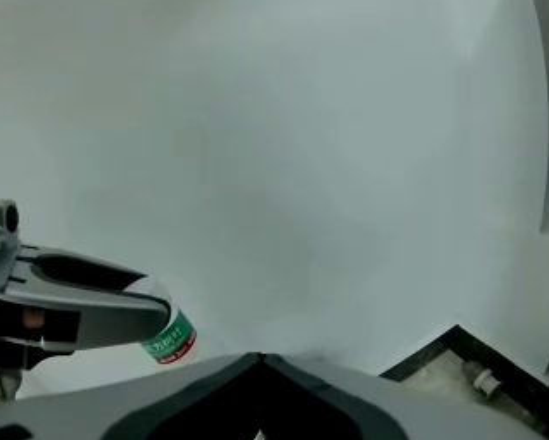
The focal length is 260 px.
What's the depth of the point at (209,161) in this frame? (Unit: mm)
Roughly 304 millimeters from the viewpoint.
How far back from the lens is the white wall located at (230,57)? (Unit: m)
0.282 meters from the camera.
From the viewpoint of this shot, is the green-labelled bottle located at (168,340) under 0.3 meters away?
yes
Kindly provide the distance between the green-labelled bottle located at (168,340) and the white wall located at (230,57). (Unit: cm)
Somewhere around 30.4 centimeters.
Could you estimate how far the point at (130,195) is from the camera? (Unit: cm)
Roughly 28.2 centimeters.
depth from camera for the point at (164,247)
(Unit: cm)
Approximately 30.8 centimeters.
